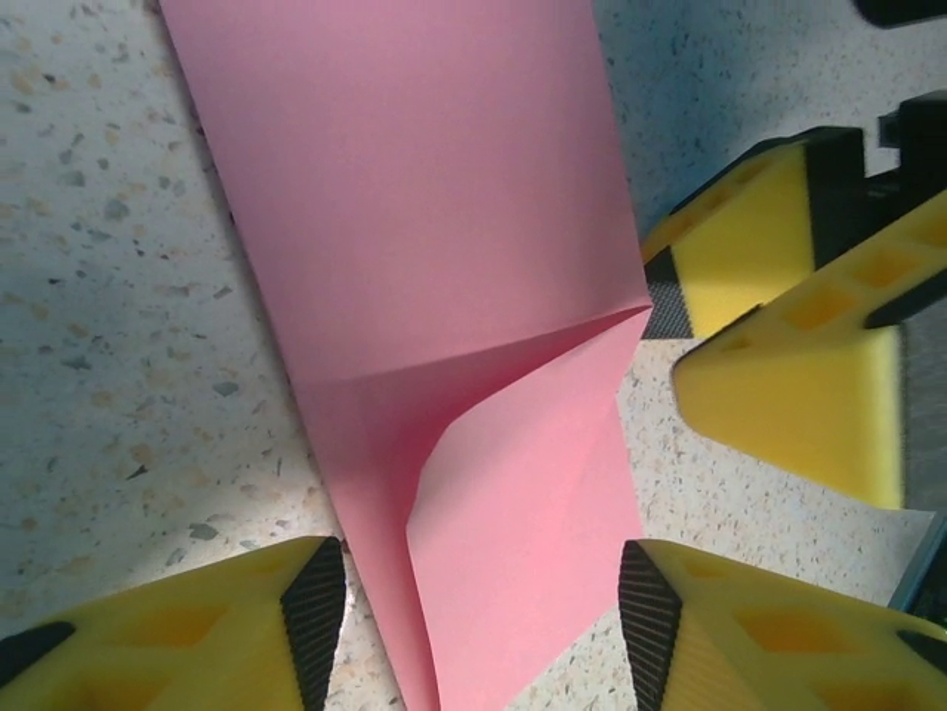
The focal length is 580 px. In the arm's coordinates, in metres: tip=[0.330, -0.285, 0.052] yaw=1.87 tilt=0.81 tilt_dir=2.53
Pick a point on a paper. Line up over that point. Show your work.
Paper: pixel (416, 151)
Spot straight below the gripper: (363, 511)
Gap right in the picture ≈ 0.012 m
Gap up in the picture ≈ 0.079 m
Picture right, in the arm's axes = (cos(yaw), sin(yaw)) = (cos(1.87), sin(1.87)) = (-0.295, 0.956)
Picture up, in the arm's axes = (-sin(yaw), cos(yaw)) = (-0.956, -0.295)
Move = gap right · picture right + gap up · picture up = 0.012 · (-0.295, 0.956) + 0.079 · (-0.956, -0.295) = (-0.079, -0.012) m
Target = tip + move = (0.330, -0.285) + (-0.079, -0.012) = (0.251, -0.297) m
Length of the move = √((-0.079)² + (-0.012)²) = 0.080 m
Already lined up (within 0.02 m)? 0.080 ≥ 0.02, so no
